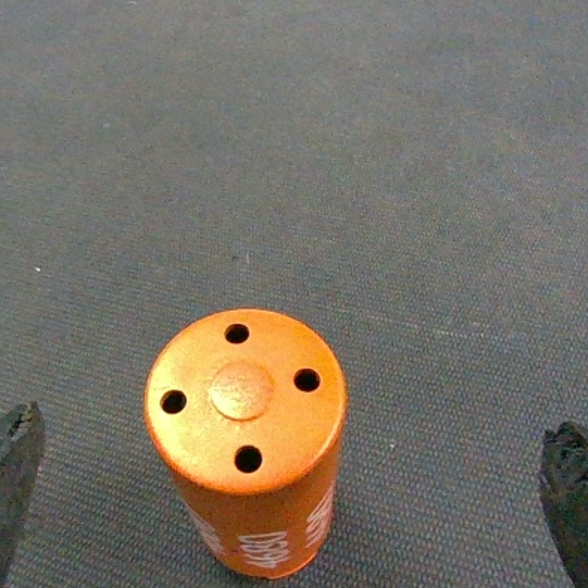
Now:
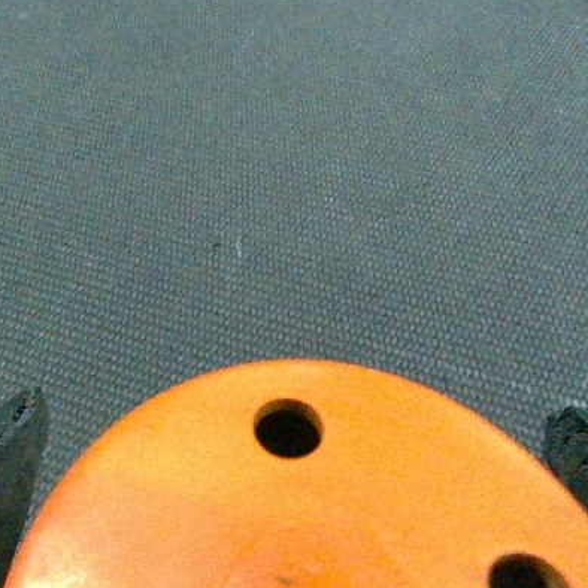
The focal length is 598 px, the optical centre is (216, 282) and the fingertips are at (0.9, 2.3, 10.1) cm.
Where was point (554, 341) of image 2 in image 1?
[433, 300]
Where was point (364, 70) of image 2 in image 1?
[327, 150]
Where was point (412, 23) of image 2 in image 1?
[359, 118]
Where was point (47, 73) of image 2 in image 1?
[124, 161]
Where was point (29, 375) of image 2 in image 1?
[127, 331]
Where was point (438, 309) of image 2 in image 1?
[365, 286]
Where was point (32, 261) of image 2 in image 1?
[124, 271]
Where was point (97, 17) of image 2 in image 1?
[154, 123]
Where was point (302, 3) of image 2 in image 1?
[287, 108]
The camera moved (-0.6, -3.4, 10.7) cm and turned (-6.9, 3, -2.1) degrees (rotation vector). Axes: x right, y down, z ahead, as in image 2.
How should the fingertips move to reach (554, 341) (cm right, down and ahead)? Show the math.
Match in image 1: (433, 300)
Lens distortion: small
With the camera's turn undone = (433, 300) rotated by (6.9, -3, 2.1) degrees = (399, 235)
Disparity in x = 399 − 554 = -155 px
Pixels from centre = 399 − 216 = 183 px
Depth = (focal length × move right − pixels from centre × move ahead) ÷ disparity = (598 × (-0.6) − 183 × 10.7) ÷ (-155) = (-358.8 − 1958.1) ÷ (-155) = -2316.9 ÷ (-155) = 14.9 cm
Right of the camera = (x − centre x) × depth ÷ focal length = (554 − 216) × 14.9 ÷ 598 = 8.4 cm
Down from the camera = (y − centre y) × depth ÷ focal length = (341 − 282) × 14.9 ÷ 598 = 1.5 cm
From the fingertips = (right, down, depth) − fingertips = (8.4, 1.5, 14.9) − (0.9, 2.3, 10.1) = (7.5, -0.8, 4.8) cm
Between the fingers? no
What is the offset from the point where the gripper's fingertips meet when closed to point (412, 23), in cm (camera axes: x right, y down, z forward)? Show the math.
Match in image 1: (359, 118)
Lens distortion: small
With the camera's turn undone = (359, 118) rotated by (6.9, -3, 2.1) degrees = (339, 45)
Disparity in x = 339 − 412 = -73 px
Pixels from centre = 339 − 216 = 123 px
Depth = (focal length × move right − pixels from centre × move ahead) ÷ disparity = (598 × (-0.6) − 123 × 10.7) ÷ (-73) = (-358.8 − 1316.1) ÷ (-73) = -1674.9 ÷ (-73) = 22.9 cm
Right of the camera ≈ 7.6 cm
Down from the camera ≈ -10.1 cm
From the fingertips = (right, down, depth) − fingertips = (7.6, -10.1, 22.9) − (0.9, 2.3, 10.1) = (6.7, -12.4, 12.8) cm
Between the fingers? no
